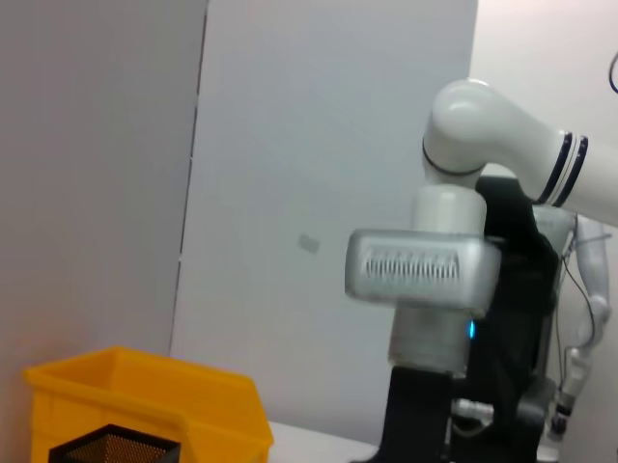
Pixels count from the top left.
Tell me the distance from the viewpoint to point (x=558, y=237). ~229.8 cm
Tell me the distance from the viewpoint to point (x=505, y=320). ~186.4 cm
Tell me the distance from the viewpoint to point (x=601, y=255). ~221.6 cm
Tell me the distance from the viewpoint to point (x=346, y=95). ~86.6 cm
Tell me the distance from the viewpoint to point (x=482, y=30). ~234.6 cm
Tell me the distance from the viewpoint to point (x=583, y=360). ~214.2 cm
